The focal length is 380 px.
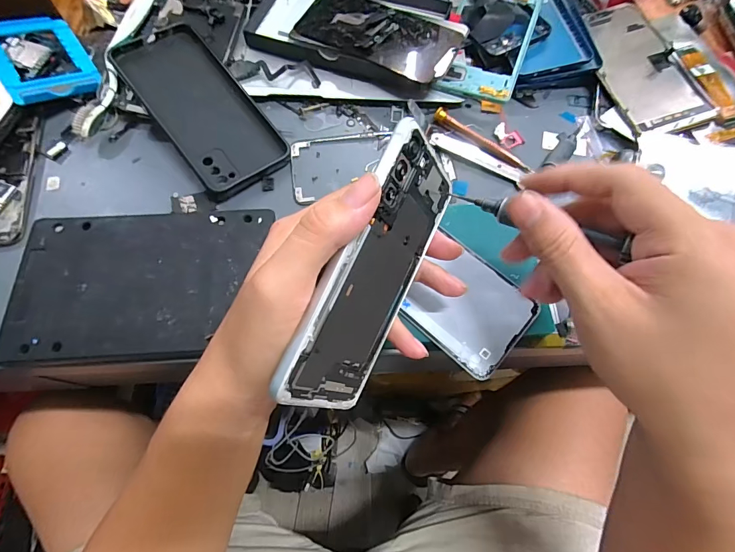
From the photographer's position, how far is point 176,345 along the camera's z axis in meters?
0.26

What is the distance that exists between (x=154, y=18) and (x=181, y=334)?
31.0 cm

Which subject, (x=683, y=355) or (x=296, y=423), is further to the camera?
(x=296, y=423)

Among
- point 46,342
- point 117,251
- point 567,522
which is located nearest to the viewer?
point 46,342

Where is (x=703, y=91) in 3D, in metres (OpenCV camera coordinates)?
(0.306, -0.168, 0.349)

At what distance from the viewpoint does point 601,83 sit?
36.4 cm

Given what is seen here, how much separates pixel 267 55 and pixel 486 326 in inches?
12.32

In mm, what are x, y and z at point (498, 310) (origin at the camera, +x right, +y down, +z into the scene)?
(92, 24, 270)

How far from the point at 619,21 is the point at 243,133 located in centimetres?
38.8

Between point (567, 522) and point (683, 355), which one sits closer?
point (683, 355)

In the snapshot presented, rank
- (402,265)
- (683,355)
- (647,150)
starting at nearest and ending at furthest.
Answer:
(683,355) < (402,265) < (647,150)

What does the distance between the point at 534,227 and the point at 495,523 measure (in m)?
0.38

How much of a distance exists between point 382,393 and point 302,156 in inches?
28.40

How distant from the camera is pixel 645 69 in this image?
365mm

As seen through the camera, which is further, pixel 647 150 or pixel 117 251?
pixel 647 150

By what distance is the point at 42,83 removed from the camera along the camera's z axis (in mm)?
328

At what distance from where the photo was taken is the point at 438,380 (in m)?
0.93

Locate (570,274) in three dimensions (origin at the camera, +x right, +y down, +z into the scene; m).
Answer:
(0.097, -0.001, 0.183)

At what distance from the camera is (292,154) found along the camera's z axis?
0.34m

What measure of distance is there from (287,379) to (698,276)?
177 mm

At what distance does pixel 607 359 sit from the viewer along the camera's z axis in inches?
6.91

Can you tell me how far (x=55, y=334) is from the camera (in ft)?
0.84

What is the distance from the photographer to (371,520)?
853mm
